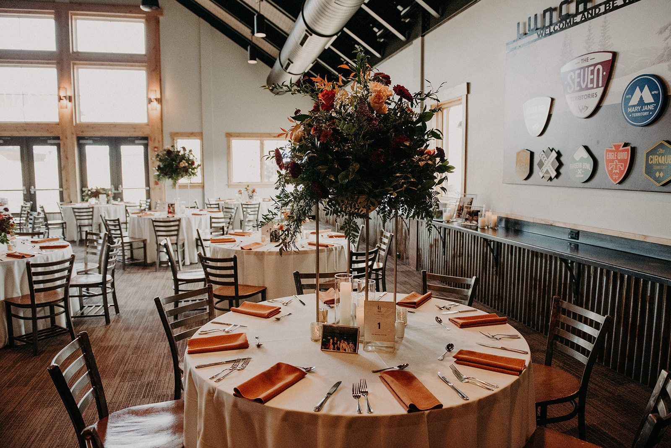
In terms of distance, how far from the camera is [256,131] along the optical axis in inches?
495

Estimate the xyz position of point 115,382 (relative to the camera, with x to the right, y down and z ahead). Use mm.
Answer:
(-1649, 1188, 3236)

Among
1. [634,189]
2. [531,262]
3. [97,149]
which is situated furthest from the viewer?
[97,149]

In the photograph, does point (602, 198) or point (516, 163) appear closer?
point (602, 198)

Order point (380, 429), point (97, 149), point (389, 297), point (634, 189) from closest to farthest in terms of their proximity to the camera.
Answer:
point (380, 429)
point (389, 297)
point (634, 189)
point (97, 149)

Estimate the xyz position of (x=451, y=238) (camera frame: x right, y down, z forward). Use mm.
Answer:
(1525, 185, 5711)

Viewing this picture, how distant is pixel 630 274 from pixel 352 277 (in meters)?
2.04

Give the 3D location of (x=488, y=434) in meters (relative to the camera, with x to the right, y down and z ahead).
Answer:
(0.53, 0.74, 1.51)

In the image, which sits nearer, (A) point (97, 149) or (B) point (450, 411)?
(B) point (450, 411)

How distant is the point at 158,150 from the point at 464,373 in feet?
36.9

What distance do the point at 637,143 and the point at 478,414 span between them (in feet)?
9.50

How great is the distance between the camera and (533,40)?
4461 millimetres

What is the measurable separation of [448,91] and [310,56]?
231 centimetres

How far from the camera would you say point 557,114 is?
13.7 feet

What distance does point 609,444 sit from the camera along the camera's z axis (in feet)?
7.95

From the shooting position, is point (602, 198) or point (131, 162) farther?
point (131, 162)

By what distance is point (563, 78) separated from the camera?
4.07 meters

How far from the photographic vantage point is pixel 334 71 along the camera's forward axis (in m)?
9.27

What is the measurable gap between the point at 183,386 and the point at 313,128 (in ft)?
5.58

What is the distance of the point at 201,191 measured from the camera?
490 inches

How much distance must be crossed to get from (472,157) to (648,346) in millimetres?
3335

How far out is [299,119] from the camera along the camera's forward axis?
1.88 m

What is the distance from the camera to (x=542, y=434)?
1785 mm
